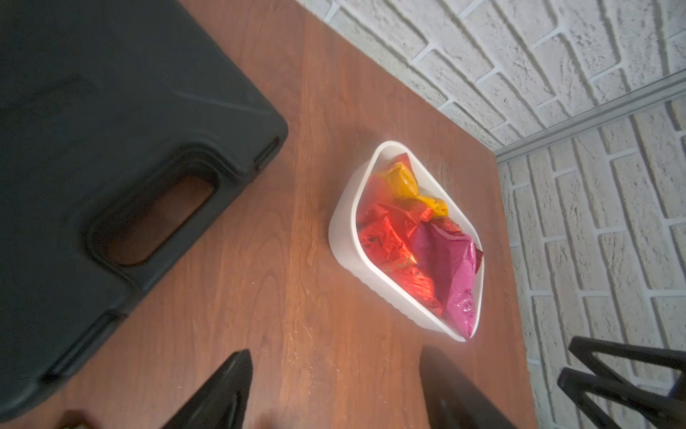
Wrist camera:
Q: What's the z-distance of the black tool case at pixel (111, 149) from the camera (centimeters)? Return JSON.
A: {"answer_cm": 14.2}
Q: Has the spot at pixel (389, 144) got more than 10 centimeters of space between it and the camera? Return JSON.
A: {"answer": true}
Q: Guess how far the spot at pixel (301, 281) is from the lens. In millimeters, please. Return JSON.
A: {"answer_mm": 264}
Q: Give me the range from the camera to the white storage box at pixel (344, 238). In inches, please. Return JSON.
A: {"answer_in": 9.7}
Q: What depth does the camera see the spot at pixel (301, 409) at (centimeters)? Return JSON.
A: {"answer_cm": 23.6}
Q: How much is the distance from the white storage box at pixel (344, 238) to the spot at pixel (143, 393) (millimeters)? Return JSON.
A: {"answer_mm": 195}
